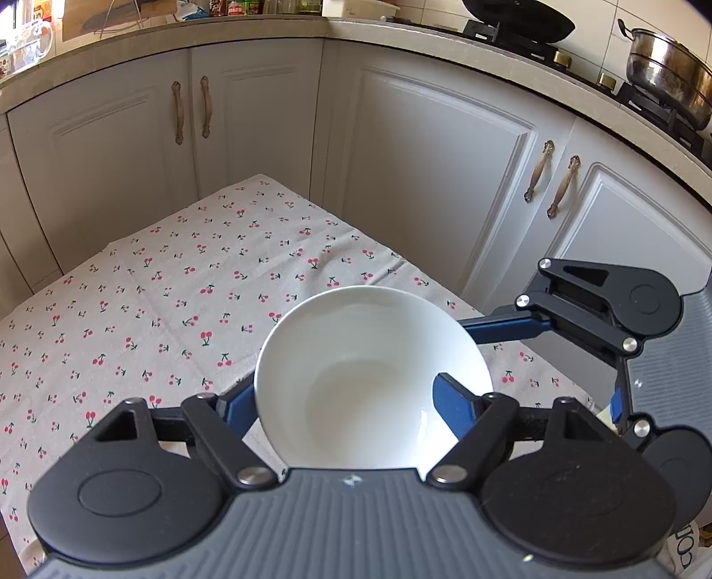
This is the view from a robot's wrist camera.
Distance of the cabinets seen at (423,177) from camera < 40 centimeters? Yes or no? No.
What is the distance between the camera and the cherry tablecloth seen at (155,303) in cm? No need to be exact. 32 centimeters.
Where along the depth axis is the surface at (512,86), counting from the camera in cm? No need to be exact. 47 centimeters.
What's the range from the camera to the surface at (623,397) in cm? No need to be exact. 9 centimeters.
